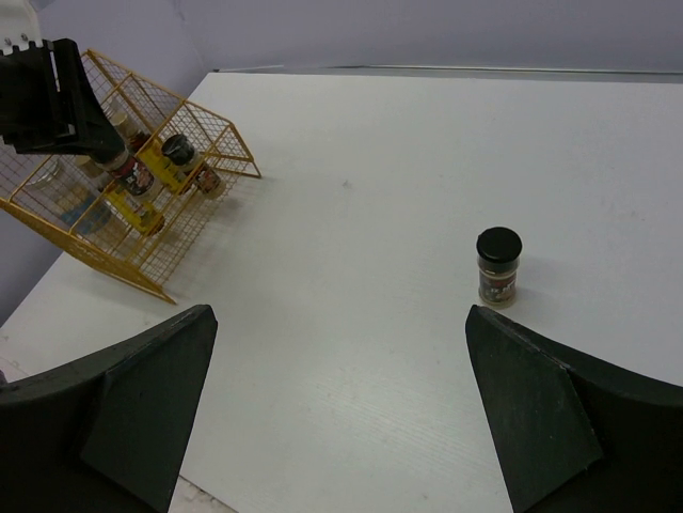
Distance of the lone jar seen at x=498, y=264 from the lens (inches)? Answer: 15.3 inches or so.
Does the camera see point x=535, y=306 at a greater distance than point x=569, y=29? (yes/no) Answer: No
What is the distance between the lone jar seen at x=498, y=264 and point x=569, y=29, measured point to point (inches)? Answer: It's about 18.2 inches.
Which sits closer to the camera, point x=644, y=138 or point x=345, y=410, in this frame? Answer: Point x=345, y=410 is nearer.
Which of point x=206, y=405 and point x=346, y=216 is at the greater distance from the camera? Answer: Point x=346, y=216, I'd say.
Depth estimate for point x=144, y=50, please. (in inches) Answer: Estimated at 33.8 inches.
